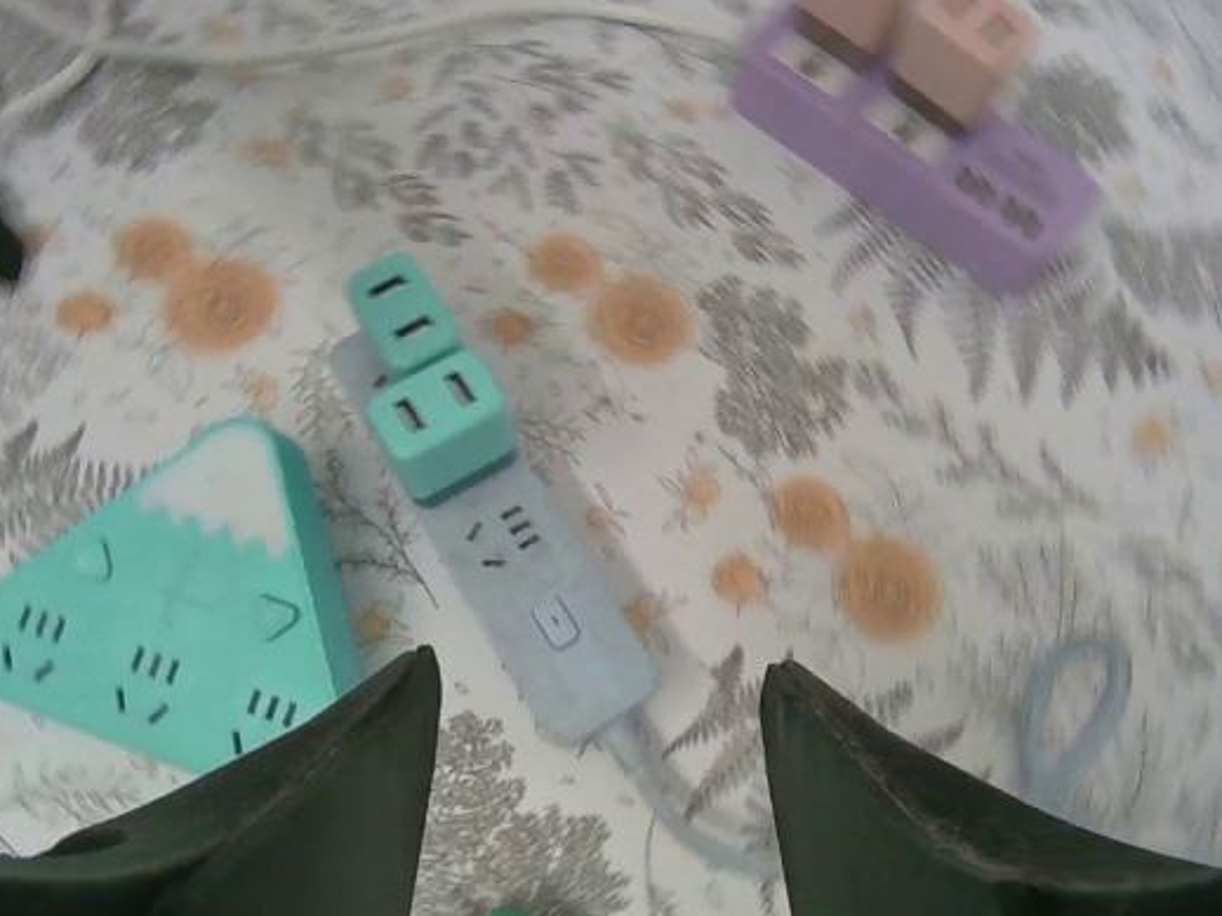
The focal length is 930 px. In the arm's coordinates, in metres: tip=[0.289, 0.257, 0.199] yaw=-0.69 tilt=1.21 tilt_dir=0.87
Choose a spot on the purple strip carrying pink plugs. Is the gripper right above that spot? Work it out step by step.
Purple strip carrying pink plugs: at (912, 114)
Going straight down, the gripper lands at: (590, 793)
Error right in the picture ≈ 0.128 m
Error up in the picture ≈ 0.269 m
Picture right, in the arm's axes = (cos(yaw), sin(yaw)) = (cos(-0.69), sin(-0.69)) = (0.771, -0.637)
Picture up, in the arm's axes = (-sin(yaw), cos(yaw)) = (0.637, 0.771)
Move = error right * picture right + error up * picture up = 0.128 * (0.771, -0.637) + 0.269 * (0.637, 0.771) = (0.270, 0.126) m
Goal = tip + move = (0.289, 0.257) + (0.270, 0.126) = (0.559, 0.383) m
Distance to move = sqrt(0.270^2 + 0.126^2) = 0.298 m
Lined up (within 0.02 m)? 0.298 >= 0.02, so no
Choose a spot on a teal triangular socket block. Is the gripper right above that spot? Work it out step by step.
Teal triangular socket block: at (147, 611)
Going straight down, the gripper lands at: (590, 793)
Error right in the picture ≈ -0.147 m
Error up in the picture ≈ 0.052 m
Picture right, in the arm's axes = (cos(yaw), sin(yaw)) = (cos(-0.69), sin(-0.69)) = (0.771, -0.637)
Picture up, in the arm's axes = (-sin(yaw), cos(yaw)) = (0.637, 0.771)
Move = error right * picture right + error up * picture up = -0.147 * (0.771, -0.637) + 0.052 * (0.637, 0.771) = (-0.080, 0.134) m
Goal = tip + move = (0.289, 0.257) + (-0.080, 0.134) = (0.209, 0.391) m
Distance to move = sqrt((-0.080)^2 + 0.134^2) = 0.156 m
Lined up (within 0.02 m)? 0.156 >= 0.02, so no
